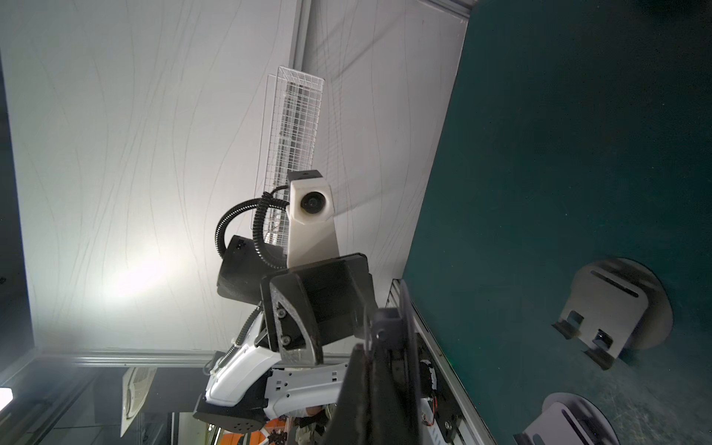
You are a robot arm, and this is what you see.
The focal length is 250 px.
Input: How far off is the point at <610, 67> from the point at <618, 239> in m? Digits only.
Output: 0.195
Input: Find the depth of the point at <610, 67>. (Unit: m) Digits only.
Output: 0.299
Input: What's the depth to the point at <214, 160> in m? Digits only.
Output: 0.594
Input: How far does the camera sit from the point at <618, 239> in m? Digits only.
Output: 0.267
